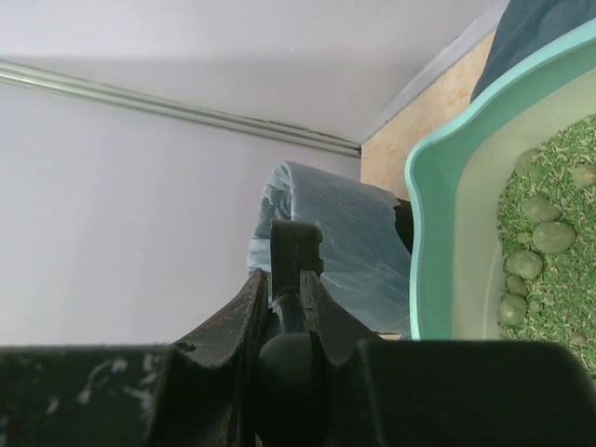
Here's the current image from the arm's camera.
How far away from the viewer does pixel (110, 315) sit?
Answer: It's 72.1 cm away.
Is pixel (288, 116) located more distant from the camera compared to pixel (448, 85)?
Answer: yes
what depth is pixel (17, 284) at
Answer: Depth: 68.4 cm.
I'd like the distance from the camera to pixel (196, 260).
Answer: 79.6 cm, roughly.
